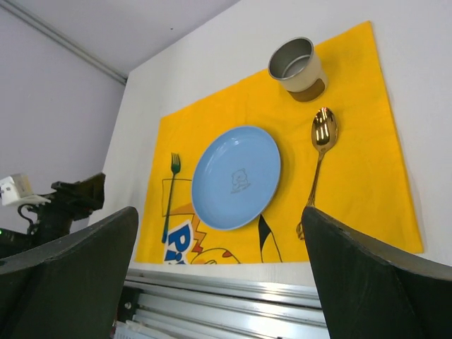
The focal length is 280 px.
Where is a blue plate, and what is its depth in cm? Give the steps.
Pixel: (236, 176)
Endpoints: (198, 215), (274, 140)
Span in the image = √((274 − 198)² + (215 − 140)²) = 107 px
Physical span ≈ 19.8 cm
Distance = focal length × physical span ÷ span in the image = 280 × 19.8 ÷ 107 = 51.8 cm
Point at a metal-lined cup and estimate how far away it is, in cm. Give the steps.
Pixel: (294, 65)
Endpoints: (284, 45), (311, 100)
Span in the image = √((311 − 284)² + (100 − 45)²) = 61 px
Physical span ≈ 10.2 cm
Distance = focal length × physical span ÷ span in the image = 280 × 10.2 ÷ 61 = 46.8 cm
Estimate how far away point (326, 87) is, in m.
0.469
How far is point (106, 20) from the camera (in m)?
0.857
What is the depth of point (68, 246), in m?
0.090
